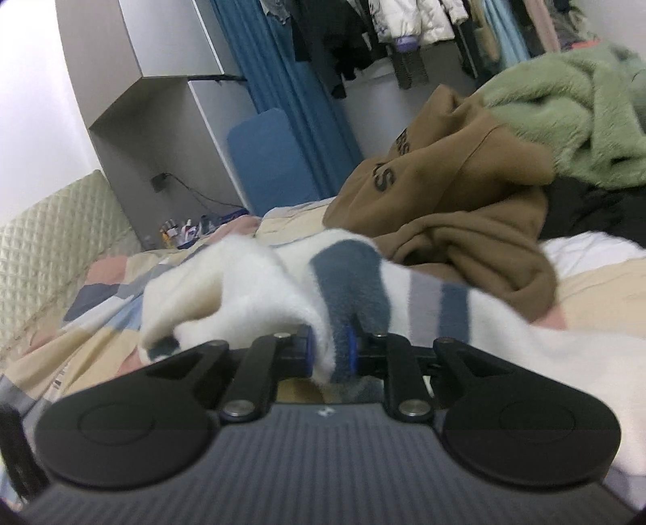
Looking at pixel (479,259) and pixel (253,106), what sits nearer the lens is pixel (479,259).
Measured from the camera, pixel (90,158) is 4 ft away.
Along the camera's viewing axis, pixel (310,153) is 7 ft out.
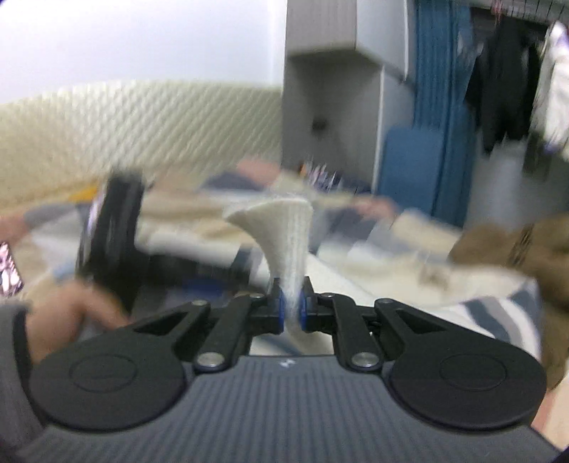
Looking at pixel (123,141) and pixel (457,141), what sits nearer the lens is pixel (123,141).
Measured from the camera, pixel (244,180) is 3 ft away.
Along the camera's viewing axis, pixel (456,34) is 5 ft out.
